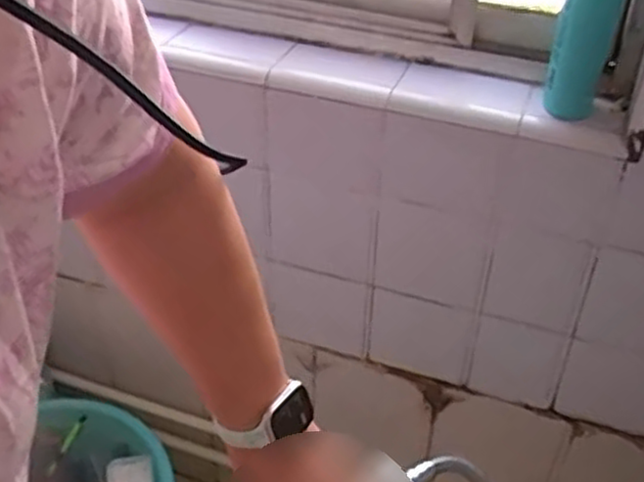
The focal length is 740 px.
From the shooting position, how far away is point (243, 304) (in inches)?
19.02

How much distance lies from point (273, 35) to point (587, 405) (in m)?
0.660

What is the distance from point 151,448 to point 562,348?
0.627 m

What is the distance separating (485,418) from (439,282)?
263 millimetres

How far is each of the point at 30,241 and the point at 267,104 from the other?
0.634m

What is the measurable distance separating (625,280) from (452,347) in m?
0.261

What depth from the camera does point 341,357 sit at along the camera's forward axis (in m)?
1.144

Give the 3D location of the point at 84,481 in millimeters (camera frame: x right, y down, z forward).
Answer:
(-350, 357, 1120)

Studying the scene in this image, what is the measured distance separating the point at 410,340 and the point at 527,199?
0.298m

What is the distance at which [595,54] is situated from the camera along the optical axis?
2.693 feet

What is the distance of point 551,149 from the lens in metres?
0.813

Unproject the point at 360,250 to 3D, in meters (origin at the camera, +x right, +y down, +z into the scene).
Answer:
(0.054, 0.013, 1.017)

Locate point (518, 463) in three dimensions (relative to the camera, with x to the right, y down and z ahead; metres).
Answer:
(0.308, 0.349, 1.148)

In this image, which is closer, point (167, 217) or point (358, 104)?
point (167, 217)

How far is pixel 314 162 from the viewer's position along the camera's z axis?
966 millimetres

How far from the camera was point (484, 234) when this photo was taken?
92.0 centimetres

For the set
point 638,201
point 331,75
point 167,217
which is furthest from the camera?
point 331,75

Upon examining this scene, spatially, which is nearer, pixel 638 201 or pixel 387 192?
pixel 638 201

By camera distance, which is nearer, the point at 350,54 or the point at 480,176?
the point at 480,176

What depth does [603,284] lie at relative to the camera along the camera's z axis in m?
0.900

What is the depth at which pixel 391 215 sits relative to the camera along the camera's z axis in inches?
38.09

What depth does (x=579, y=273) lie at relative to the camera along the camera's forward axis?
90.3cm

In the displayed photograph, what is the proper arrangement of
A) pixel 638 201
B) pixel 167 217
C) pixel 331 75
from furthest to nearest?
1. pixel 331 75
2. pixel 638 201
3. pixel 167 217
